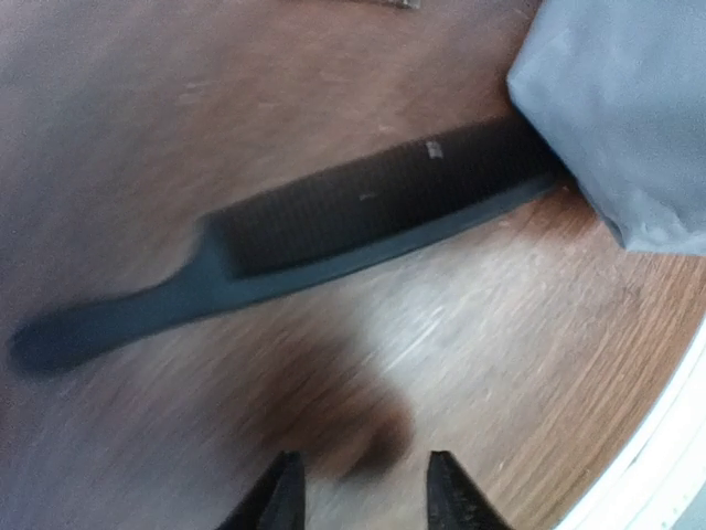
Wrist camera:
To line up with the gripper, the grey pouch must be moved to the left in this image.
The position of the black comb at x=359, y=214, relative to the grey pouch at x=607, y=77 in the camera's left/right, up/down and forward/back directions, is 5.7 cm to the left, 2.9 cm down and 3.3 cm forward.
